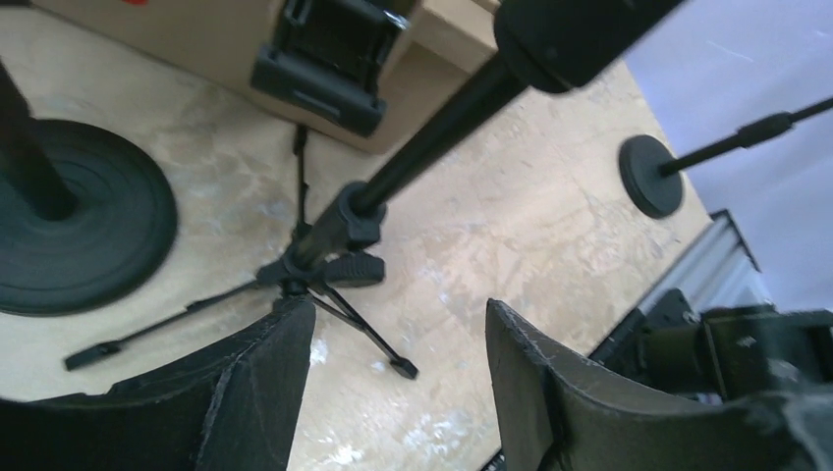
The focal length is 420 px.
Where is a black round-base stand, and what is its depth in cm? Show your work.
Location: (79, 259)
Endpoints: (88, 125), (88, 308)
Size in pixels = 308 − 125 = 183 px
Real size ≈ 10.5 cm
Depth = focal length × real size ÷ size in pixels = 420 × 10.5 ÷ 183 = 24.1 cm
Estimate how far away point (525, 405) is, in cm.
9.5
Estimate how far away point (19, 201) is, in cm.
21.3
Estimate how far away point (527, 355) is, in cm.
9.4
